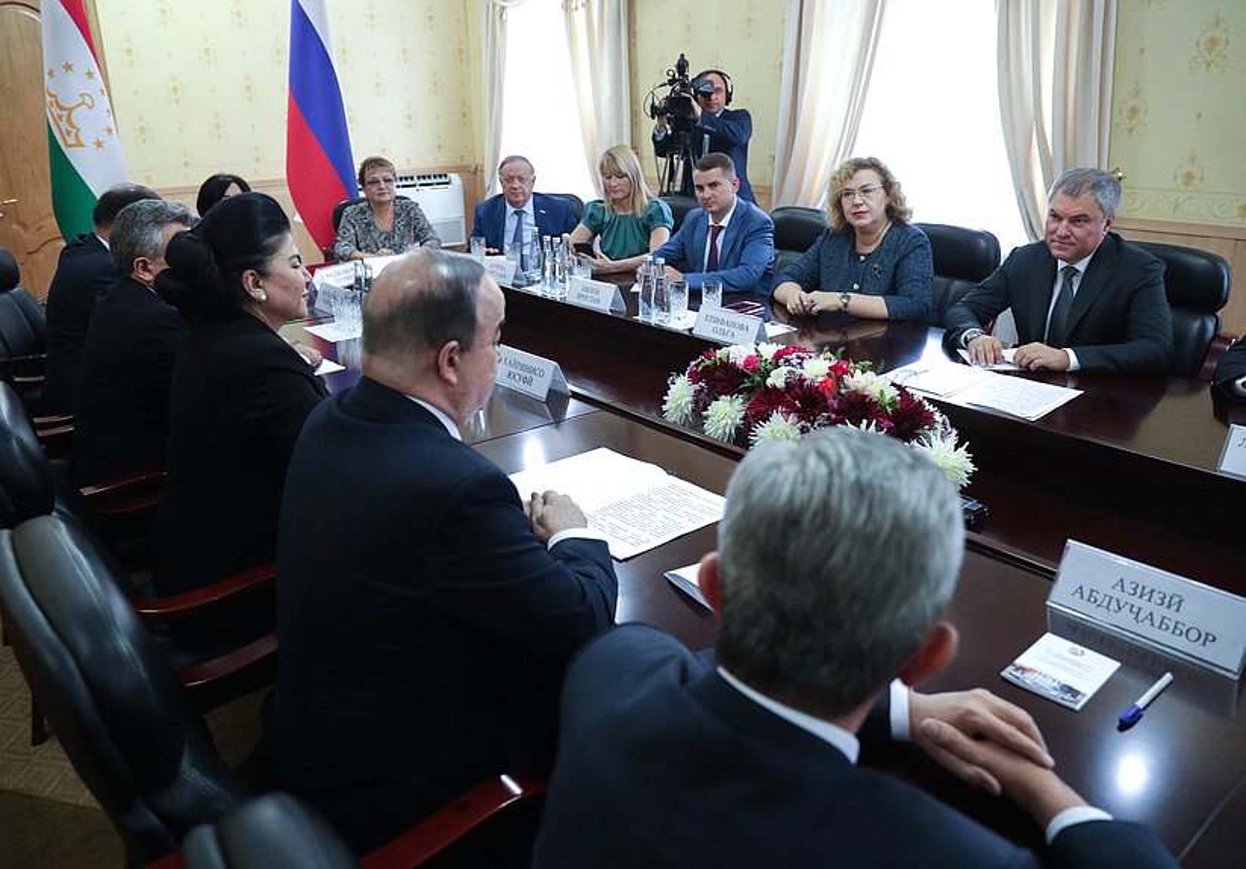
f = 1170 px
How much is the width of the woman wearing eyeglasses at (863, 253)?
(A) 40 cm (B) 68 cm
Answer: (A)
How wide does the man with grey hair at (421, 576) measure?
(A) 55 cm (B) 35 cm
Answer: (A)
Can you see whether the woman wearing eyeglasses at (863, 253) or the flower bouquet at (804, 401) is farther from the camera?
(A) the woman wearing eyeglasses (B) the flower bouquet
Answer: (A)
